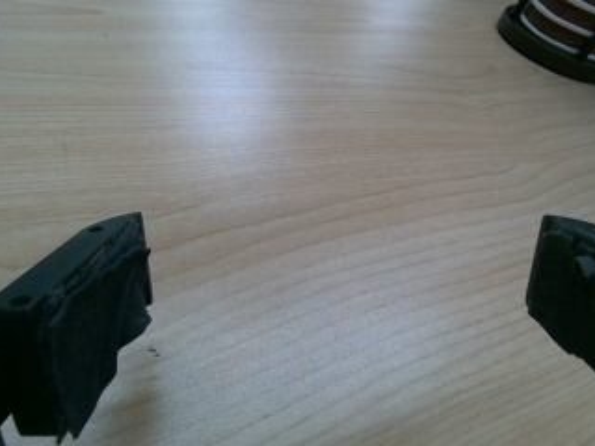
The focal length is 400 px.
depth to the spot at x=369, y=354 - 12.4 cm
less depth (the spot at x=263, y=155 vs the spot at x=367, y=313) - the spot at x=367, y=313
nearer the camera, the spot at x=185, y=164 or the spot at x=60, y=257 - the spot at x=60, y=257
